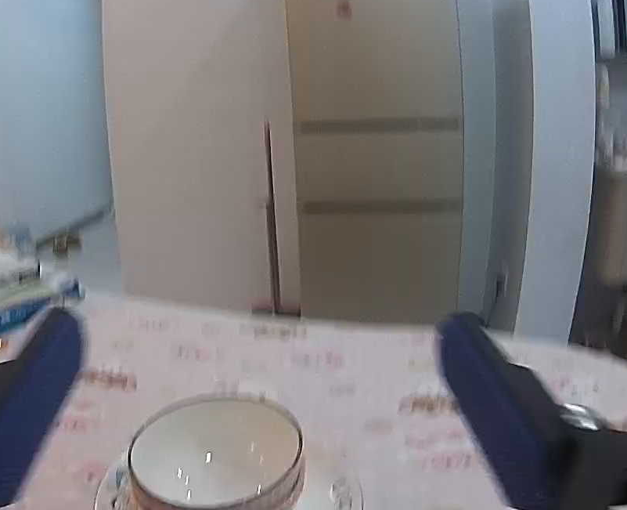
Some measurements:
Q: Please estimate how far point (226, 399) lies from point (487, 310). Use centimeters.
A: 183
Q: Please estimate how far point (580, 401) lies from point (160, 261). Use centimeters.
A: 194
Q: Please estimate how far point (53, 157) lies from point (280, 316). Use centimeters.
A: 241
Q: Figure out the depth difference between point (79, 186) and the closer point (487, 310)
Use centimeters.
A: 155
Q: how far behind point (580, 401), depth-wise, is point (280, 316) (centimeters)?
A: 140
Q: Work out how far point (160, 261) is from the camera's viewpoint. Use centimeters.
A: 213
Q: Could you figure out which of point (53, 157) and point (226, 399) is farther away?
A: point (53, 157)
